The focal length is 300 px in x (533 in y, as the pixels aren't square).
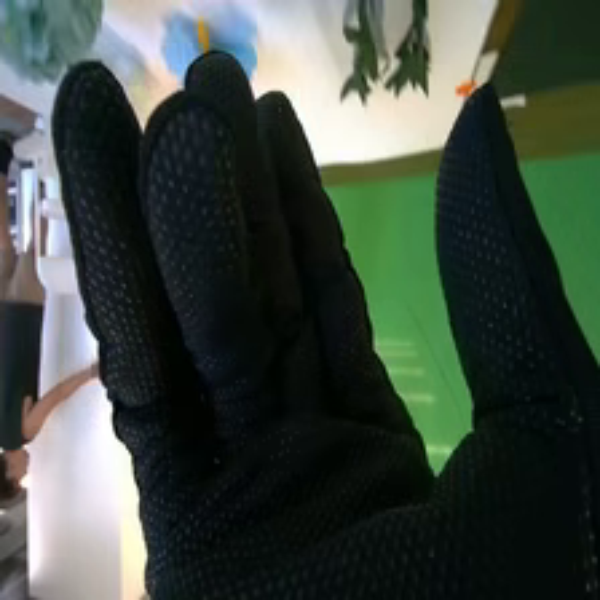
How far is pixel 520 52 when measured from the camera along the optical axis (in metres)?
0.185

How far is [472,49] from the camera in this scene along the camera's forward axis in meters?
0.182

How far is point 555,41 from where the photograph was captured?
0.178 meters

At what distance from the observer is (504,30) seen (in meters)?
0.172

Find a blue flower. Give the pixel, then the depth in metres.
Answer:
(223, 36), 0.166 metres

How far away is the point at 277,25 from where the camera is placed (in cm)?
16.3
